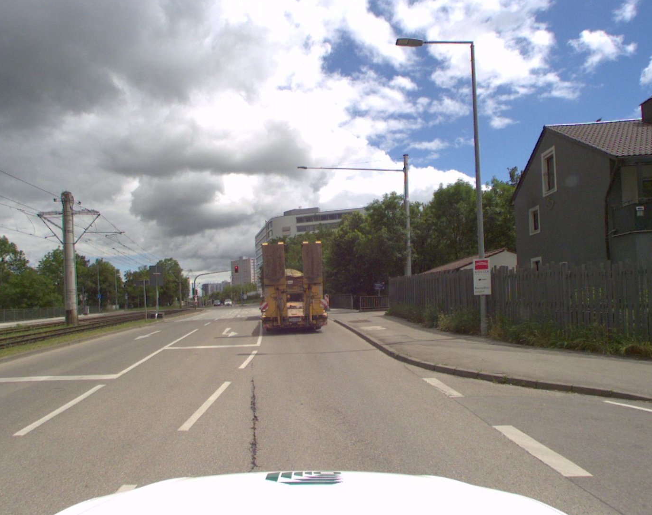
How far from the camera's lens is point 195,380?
822 cm

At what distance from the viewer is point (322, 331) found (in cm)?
1793

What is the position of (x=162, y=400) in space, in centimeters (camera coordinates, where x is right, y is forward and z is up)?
(-242, 649, -207)

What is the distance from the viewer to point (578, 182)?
20716mm

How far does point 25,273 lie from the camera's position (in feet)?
179

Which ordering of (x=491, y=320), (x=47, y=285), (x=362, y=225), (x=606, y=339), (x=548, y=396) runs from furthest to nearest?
(x=47, y=285)
(x=362, y=225)
(x=491, y=320)
(x=606, y=339)
(x=548, y=396)

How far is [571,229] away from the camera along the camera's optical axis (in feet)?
70.2

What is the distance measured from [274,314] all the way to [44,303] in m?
49.4

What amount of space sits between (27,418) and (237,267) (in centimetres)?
6536

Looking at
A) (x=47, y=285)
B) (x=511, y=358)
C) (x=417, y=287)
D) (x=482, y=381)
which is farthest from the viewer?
(x=47, y=285)

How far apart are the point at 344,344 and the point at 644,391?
790cm

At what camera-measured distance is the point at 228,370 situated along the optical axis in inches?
366

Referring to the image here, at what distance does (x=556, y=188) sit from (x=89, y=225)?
2679 cm

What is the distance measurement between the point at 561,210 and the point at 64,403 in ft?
72.1

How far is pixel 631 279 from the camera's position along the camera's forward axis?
10003 millimetres

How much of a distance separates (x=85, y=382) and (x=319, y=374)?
437 cm

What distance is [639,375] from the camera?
783 centimetres

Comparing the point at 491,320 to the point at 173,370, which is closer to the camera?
the point at 173,370

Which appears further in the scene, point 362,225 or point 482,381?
point 362,225

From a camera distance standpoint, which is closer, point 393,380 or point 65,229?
point 393,380

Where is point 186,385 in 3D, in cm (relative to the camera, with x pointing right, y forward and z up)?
(-241, 767, -219)

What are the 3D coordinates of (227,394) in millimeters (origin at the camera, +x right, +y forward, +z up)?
(-1547, 6961, -2113)

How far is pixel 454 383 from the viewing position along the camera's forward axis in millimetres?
7786
